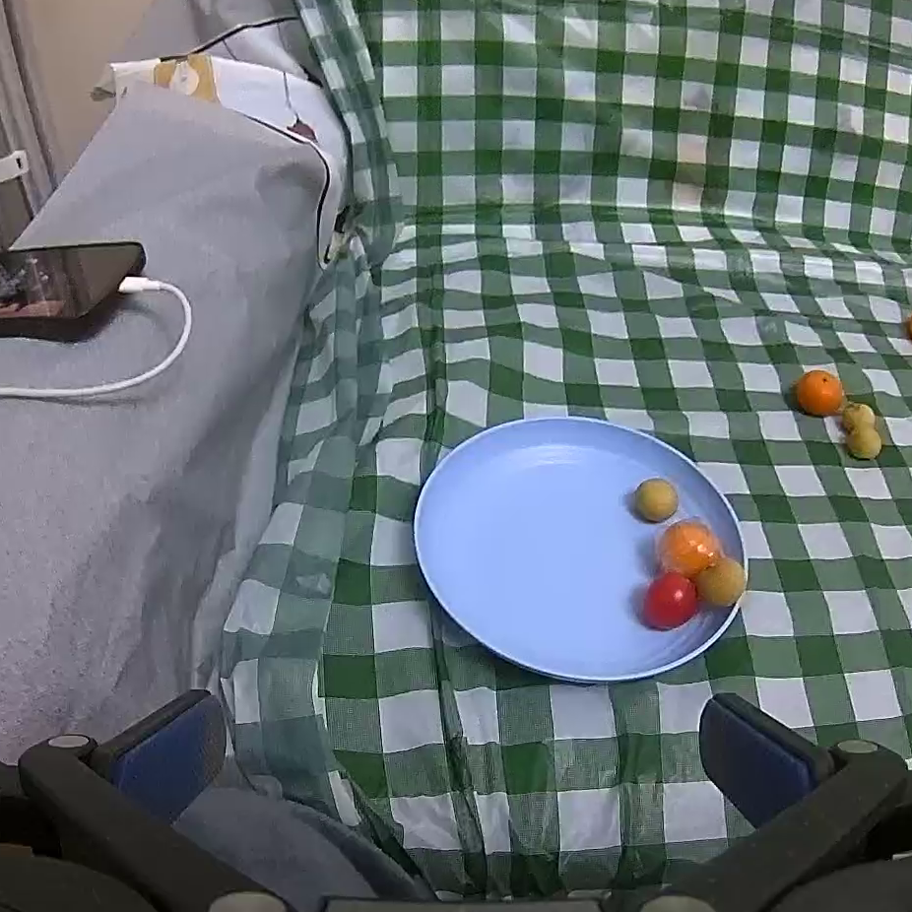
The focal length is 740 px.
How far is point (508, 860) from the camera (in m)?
0.331
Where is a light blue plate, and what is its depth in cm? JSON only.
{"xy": [534, 546], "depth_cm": 44.3}
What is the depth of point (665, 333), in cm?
59.4
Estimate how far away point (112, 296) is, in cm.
33.1
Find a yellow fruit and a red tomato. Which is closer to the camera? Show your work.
Yellow fruit: pixel (654, 497), depth ~ 45.4 cm
Red tomato: pixel (671, 595), depth ~ 39.7 cm
Depths: 39.7 < 45.4
Answer: red tomato
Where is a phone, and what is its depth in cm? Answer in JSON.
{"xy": [52, 293], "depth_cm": 33.0}
